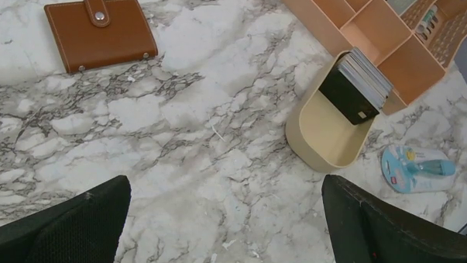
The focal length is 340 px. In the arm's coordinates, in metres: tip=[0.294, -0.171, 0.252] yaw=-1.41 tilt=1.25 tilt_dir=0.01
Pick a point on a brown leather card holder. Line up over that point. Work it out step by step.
Brown leather card holder: at (101, 29)
Going straight down, the gripper lands at: (142, 227)
Offset right in the image ≈ -0.069 m
Offset up in the image ≈ 0.212 m
Image right, in the arm's axes = (cos(yaw), sin(yaw)) = (cos(-1.41), sin(-1.41)) = (0.160, -0.987)
Image up, in the arm's axes = (-sin(yaw), cos(yaw)) = (0.987, 0.160)
Move = offset right × image right + offset up × image up = -0.069 × (0.160, -0.987) + 0.212 × (0.987, 0.160) = (0.198, 0.102) m
New position = tip + move = (0.294, -0.171) + (0.198, 0.102) = (0.492, -0.069) m
Distance to move = √(0.198² + 0.102²) = 0.223 m
Already lined up (within 0.02 m)? 0.223 ≥ 0.02, so no
